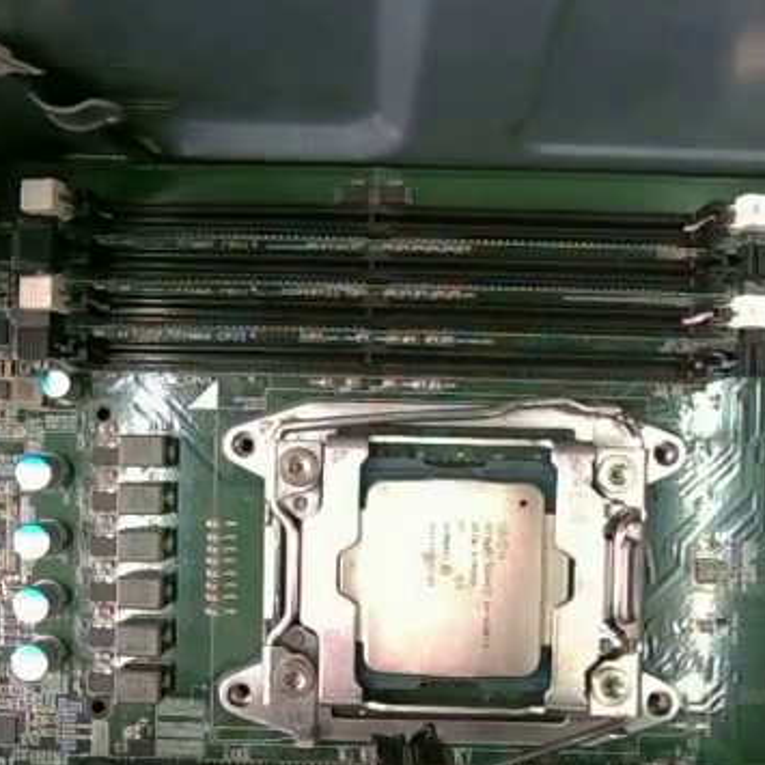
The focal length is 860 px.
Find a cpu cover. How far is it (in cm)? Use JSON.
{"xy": [453, 440], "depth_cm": 18.7}
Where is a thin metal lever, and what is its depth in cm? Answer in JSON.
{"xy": [554, 744], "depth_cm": 19.1}
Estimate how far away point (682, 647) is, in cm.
19.2
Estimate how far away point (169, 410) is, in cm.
19.2
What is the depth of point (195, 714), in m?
0.193
